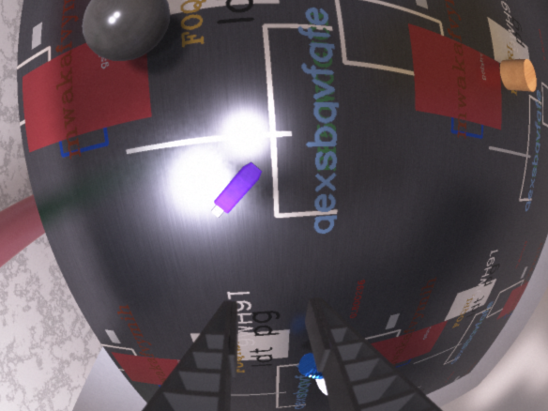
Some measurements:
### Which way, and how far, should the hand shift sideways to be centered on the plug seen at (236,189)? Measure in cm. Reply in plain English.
My estimate is 1.7 centimeters to the left.

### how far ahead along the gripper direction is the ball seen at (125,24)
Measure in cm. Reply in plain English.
4.5 centimeters.

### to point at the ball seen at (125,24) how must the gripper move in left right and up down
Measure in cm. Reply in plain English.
About 7.5 centimeters to the left and 13.5 centimeters up.

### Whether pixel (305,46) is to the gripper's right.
Yes

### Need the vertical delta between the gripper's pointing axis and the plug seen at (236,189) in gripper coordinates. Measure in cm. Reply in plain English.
Target offset 2.9 centimeters up.

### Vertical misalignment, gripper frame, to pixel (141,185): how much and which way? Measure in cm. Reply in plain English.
Roughly 3.2 centimeters up.

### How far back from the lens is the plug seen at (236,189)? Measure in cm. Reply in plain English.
Close to 16.9 centimeters.

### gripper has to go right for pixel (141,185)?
No

